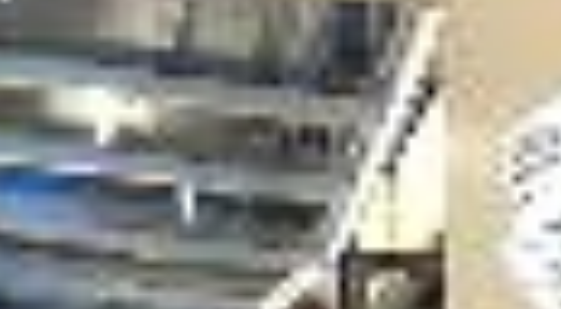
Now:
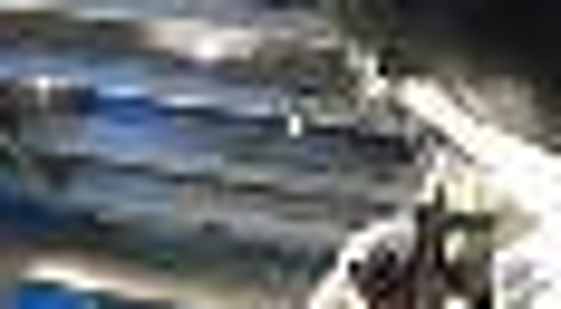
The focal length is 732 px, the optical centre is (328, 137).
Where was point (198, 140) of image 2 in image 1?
[101, 213]
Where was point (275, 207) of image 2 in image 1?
[178, 284]
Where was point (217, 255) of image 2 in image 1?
out of view
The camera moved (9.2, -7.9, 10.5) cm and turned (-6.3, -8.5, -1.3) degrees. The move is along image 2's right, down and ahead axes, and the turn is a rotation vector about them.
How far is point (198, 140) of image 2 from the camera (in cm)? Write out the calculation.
Match in image 1: (101, 213)
Lens distortion: too large to triangulate
Estimated depth ≈ 532.5 cm
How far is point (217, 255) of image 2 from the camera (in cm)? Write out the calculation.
Match in image 1: out of view, so can't triangulate
Estimated depth ≈ 660.7 cm
